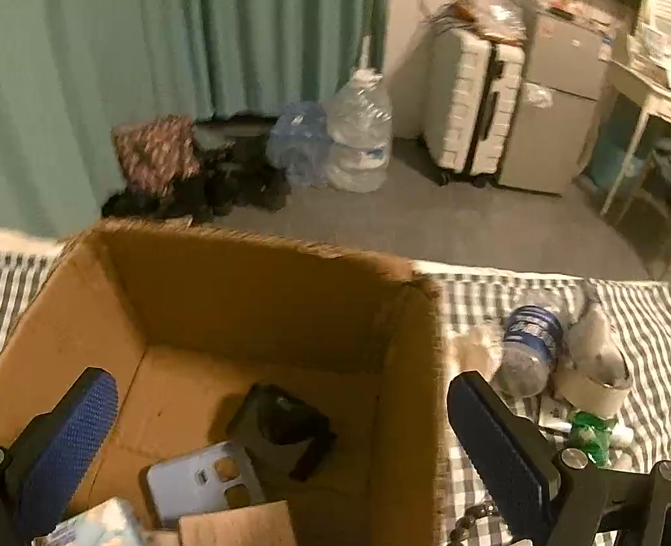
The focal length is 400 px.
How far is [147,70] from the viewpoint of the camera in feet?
4.22

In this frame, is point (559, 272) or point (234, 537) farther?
point (559, 272)

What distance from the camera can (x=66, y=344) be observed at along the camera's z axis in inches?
8.11

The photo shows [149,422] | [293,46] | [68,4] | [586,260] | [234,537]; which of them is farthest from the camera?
[293,46]

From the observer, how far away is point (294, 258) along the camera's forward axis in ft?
0.73

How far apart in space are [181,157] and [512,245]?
129.8 cm

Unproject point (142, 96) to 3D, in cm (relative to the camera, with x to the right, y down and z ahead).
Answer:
(-72.6, -68.3, 130.7)

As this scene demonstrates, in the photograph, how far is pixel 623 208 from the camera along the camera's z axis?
1.51 m

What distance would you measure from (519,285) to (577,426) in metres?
0.17

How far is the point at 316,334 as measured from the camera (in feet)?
0.90

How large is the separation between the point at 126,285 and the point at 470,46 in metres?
1.38

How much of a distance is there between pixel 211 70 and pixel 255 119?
1.129ft

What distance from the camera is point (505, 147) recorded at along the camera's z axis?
4.908 feet

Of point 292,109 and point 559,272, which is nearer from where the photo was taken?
point 559,272

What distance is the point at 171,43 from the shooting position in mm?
1395

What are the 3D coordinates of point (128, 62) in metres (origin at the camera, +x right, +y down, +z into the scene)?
(-0.713, -0.753, 1.145)

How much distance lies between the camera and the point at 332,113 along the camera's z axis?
4.448 ft
